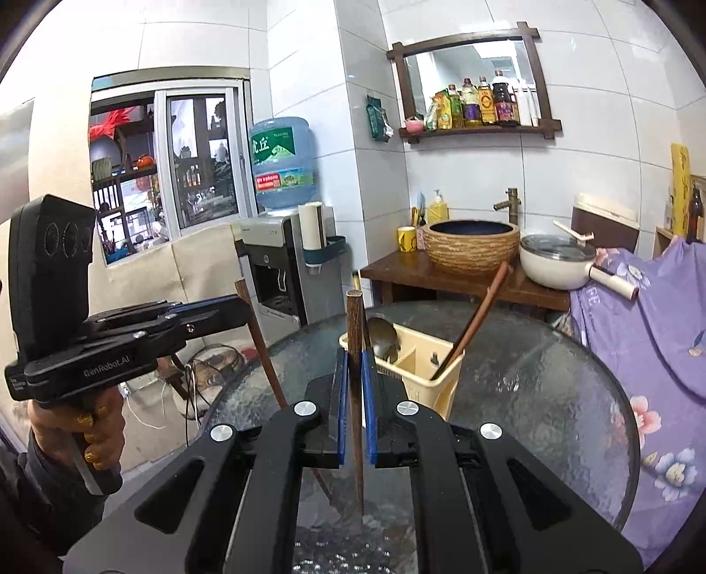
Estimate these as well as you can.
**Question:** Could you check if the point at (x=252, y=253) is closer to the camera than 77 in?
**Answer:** yes

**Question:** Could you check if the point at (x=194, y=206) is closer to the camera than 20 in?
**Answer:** no

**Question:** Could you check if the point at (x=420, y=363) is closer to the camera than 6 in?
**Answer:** no

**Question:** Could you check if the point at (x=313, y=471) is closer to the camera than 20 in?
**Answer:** yes

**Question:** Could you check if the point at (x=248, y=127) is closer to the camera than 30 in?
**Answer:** no

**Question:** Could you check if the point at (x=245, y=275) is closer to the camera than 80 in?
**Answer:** yes

